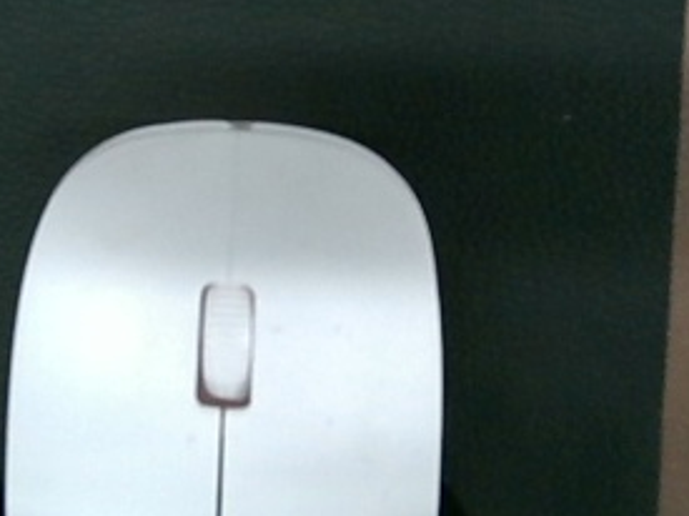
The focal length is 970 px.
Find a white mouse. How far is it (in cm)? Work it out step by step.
Location: (226, 376)
Edge pixels: (8, 449), (439, 449)
Span in pixels = 439 − 8 = 431 px
Real span ≈ 5.3 cm
Distance from the camera = focal length × real span / span in pixels = 970 × 5.3 / 431 = 11.9 cm
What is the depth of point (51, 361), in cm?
11.9
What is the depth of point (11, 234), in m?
0.163
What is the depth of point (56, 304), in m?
0.120
